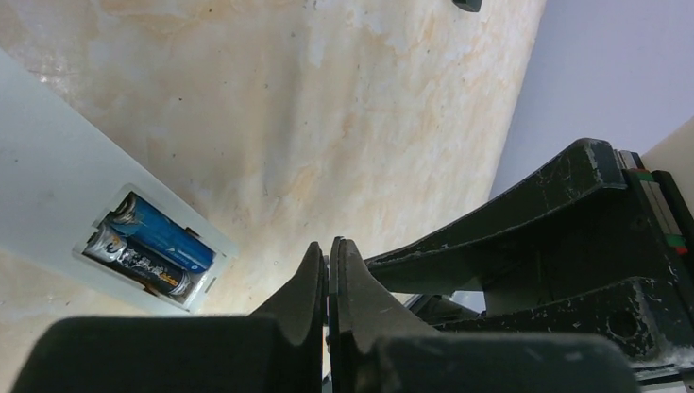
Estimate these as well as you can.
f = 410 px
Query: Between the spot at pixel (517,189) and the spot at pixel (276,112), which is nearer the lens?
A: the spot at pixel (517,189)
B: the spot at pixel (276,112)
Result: A
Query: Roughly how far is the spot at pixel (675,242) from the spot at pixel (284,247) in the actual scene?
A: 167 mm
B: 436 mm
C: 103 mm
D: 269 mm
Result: A
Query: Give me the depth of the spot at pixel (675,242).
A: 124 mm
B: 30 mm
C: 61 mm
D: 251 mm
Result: A
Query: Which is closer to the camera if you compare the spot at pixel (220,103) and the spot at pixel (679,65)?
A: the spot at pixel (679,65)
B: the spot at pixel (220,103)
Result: B
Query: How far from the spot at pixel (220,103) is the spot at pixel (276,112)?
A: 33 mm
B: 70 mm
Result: A
